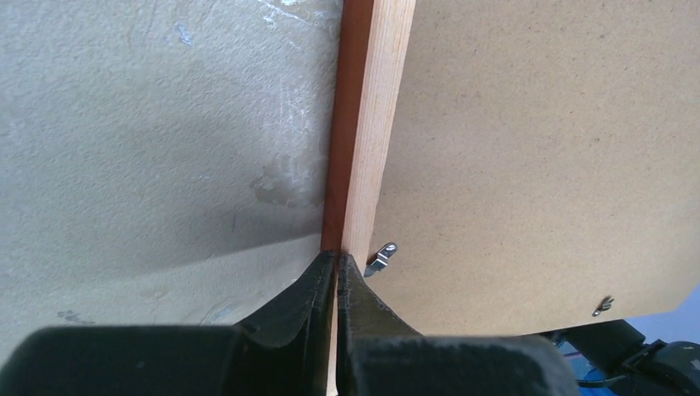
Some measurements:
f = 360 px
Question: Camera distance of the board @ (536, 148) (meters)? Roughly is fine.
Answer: About 0.20 meters

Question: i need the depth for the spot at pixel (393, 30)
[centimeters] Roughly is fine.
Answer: About 11 centimeters

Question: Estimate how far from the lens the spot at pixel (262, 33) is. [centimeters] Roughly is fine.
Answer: About 11 centimeters

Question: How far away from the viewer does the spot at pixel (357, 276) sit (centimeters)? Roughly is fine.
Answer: About 11 centimeters

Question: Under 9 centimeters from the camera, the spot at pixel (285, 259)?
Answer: Nope

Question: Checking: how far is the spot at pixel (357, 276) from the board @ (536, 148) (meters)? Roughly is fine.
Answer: About 0.15 meters

